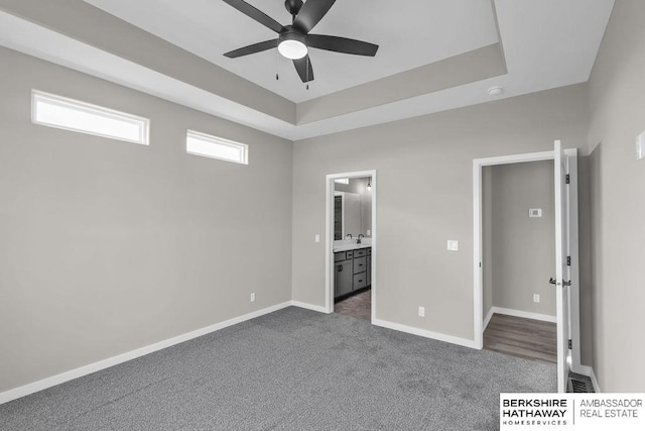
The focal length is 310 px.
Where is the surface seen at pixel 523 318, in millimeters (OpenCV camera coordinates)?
(2917, 1491, 4508)

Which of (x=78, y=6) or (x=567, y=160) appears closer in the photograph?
(x=78, y=6)

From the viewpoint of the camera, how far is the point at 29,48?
7.97 feet

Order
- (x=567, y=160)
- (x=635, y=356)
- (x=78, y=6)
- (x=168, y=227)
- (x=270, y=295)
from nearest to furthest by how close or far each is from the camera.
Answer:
(x=635, y=356) < (x=78, y=6) < (x=567, y=160) < (x=168, y=227) < (x=270, y=295)

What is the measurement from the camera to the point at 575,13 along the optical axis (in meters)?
1.99

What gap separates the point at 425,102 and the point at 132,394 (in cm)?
393

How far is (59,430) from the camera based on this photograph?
81.4 inches

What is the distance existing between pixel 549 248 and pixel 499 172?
4.24ft

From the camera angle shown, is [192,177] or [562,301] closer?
[562,301]

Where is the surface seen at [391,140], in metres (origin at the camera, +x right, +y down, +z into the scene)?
(0.92, -0.99, 4.13)

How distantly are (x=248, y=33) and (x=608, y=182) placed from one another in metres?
3.00

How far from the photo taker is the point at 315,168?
488cm

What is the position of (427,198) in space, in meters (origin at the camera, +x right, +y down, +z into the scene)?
(1.29, -0.21, 3.81)

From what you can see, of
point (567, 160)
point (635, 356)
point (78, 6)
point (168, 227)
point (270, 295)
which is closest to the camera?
point (635, 356)

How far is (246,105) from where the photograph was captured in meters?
3.64

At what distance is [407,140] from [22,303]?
4153mm

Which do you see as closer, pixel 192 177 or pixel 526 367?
pixel 526 367

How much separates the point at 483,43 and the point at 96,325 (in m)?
4.39

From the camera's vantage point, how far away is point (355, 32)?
2.71m

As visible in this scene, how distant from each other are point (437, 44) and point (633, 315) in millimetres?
2481

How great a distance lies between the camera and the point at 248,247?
4.38 metres

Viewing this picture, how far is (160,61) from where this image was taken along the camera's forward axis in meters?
2.82

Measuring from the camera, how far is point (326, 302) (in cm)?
470
